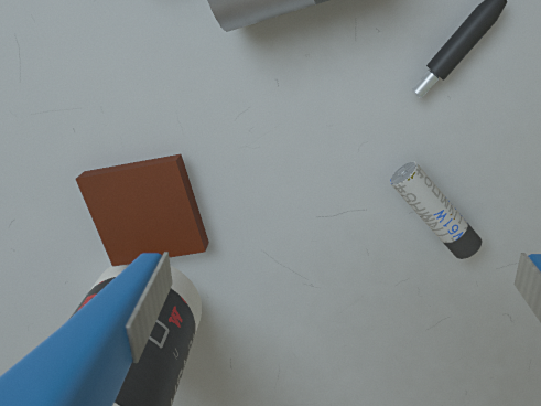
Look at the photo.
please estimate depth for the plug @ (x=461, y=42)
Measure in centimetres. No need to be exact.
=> 17
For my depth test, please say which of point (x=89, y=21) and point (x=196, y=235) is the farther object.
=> point (x=196, y=235)
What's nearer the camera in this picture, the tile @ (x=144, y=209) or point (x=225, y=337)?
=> tile @ (x=144, y=209)
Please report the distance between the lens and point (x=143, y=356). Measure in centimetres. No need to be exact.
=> 19
